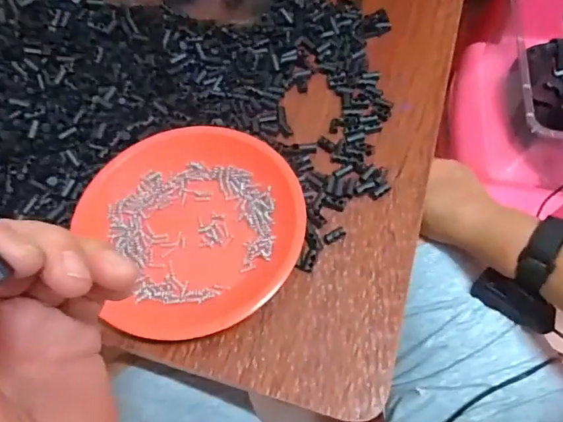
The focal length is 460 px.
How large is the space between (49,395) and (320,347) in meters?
0.222

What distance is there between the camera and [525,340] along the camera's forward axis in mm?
426

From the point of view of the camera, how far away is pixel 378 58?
1.628 ft

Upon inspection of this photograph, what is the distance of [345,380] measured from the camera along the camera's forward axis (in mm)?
346

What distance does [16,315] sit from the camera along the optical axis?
17.4cm

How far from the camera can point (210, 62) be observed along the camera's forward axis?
1.634 ft

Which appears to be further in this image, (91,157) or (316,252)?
(91,157)

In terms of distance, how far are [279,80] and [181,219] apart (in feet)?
0.600

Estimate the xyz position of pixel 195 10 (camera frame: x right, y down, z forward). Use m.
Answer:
(-0.101, -0.234, 0.541)

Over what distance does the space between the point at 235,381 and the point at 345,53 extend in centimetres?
34.8

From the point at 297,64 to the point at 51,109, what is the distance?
25.1cm

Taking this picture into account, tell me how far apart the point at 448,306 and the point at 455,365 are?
0.176 ft

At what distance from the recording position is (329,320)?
36.9 centimetres

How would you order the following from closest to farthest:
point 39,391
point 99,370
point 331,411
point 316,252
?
point 39,391 < point 99,370 < point 331,411 < point 316,252

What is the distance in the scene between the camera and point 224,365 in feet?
1.176

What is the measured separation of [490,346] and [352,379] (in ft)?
0.508

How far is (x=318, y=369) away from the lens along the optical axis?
1.152ft

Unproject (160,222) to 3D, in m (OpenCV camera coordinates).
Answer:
(-0.109, 0.010, 0.417)

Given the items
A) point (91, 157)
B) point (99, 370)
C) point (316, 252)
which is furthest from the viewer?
point (91, 157)

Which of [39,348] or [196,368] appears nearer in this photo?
[39,348]

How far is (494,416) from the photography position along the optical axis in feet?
1.316

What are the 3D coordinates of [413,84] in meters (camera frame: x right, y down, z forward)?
(0.136, -0.130, 0.477)

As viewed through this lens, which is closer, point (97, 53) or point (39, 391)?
point (39, 391)
